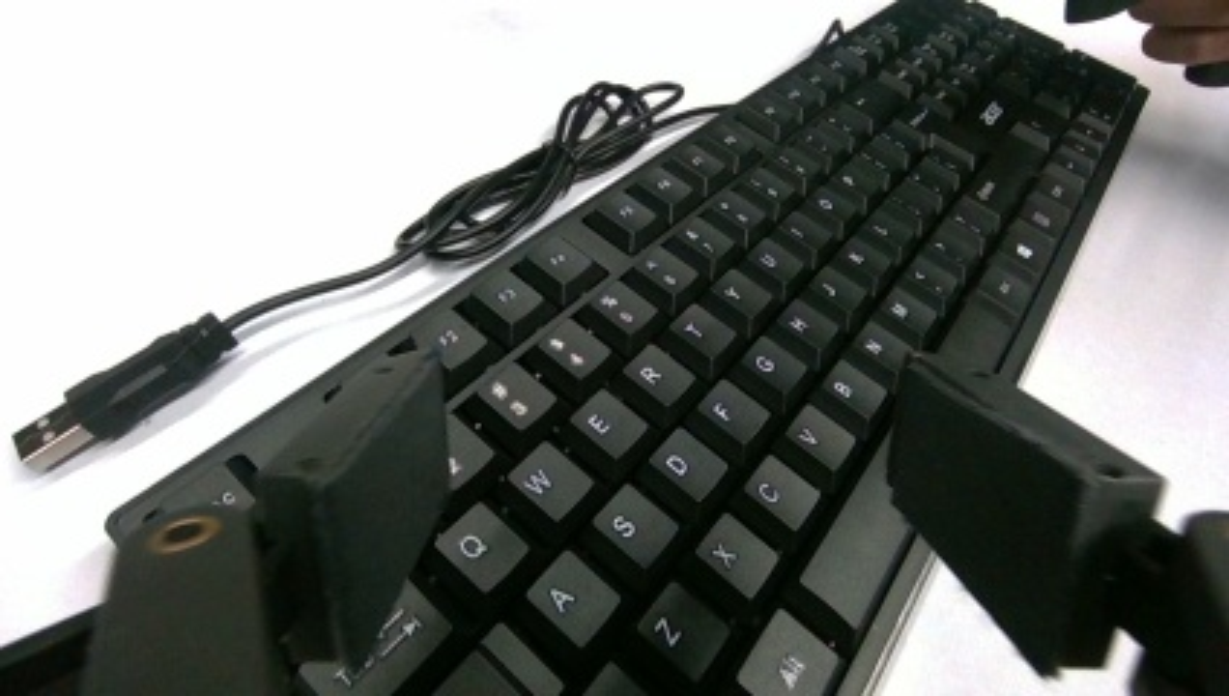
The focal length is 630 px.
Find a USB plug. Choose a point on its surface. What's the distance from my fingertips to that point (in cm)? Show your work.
Where the fingertips would meet: pixel (668, 389), depth ~ 11.4 cm
USB plug: pixel (120, 395), depth ~ 13.8 cm
Forward = object depth - fingertip depth = 13.8 - 11.4 = 2.4 cm
Right of the fingertips ~ -11.9 cm
Down from the fingertips ~ 0.3 cm
Total distance = sqrt(forward**2 + right**2 + down**2) = sqrt(2.4**2 + (-11.9)**2 + 0.3**2) = 12.1 cm
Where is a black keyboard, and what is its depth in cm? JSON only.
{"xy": [676, 552], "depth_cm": 13.0}
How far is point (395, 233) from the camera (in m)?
0.196
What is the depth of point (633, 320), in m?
0.159
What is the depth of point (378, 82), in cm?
24.5
